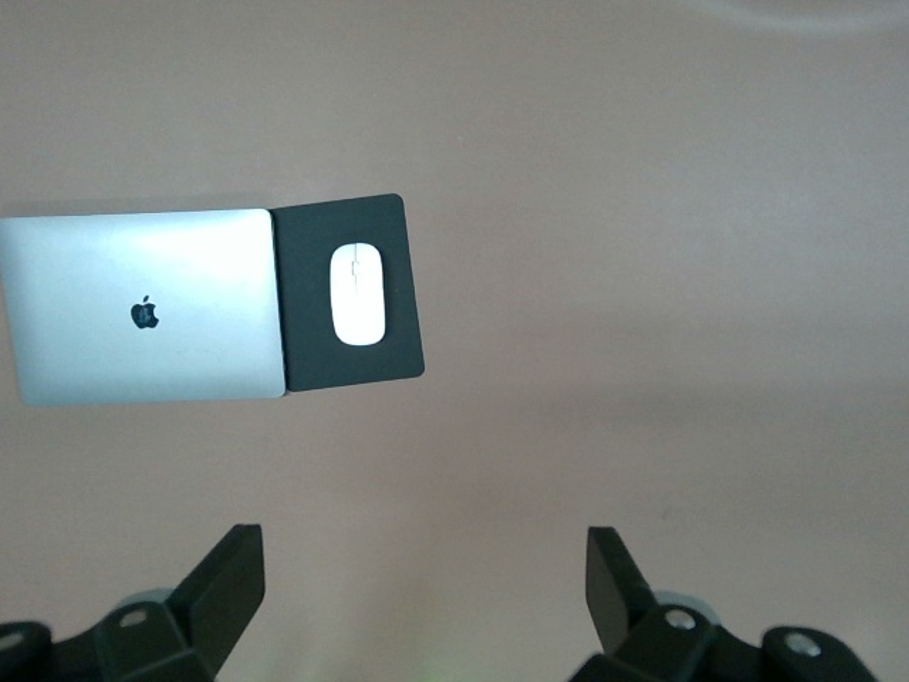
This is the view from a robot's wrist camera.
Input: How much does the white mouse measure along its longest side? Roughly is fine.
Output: 114 millimetres
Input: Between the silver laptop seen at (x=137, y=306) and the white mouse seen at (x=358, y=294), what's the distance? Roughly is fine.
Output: 247 millimetres
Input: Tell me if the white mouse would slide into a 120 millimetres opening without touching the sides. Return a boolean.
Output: true
